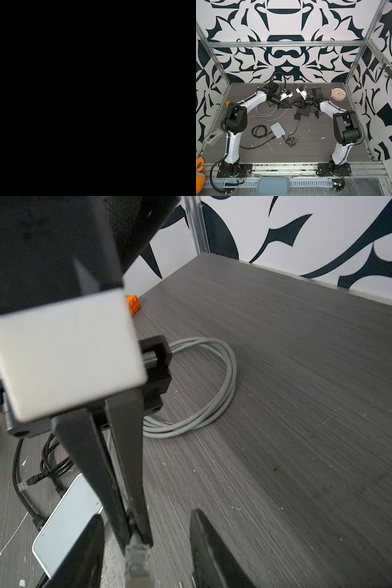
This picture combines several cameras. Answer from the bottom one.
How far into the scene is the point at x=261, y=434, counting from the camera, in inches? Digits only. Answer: 11.4
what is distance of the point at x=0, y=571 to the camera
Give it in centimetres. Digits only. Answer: 24.9
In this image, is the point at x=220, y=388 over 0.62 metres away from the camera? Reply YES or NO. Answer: NO
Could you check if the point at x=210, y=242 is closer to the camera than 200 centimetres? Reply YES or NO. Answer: YES
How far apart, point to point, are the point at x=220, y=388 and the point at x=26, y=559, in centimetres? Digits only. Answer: 35.0
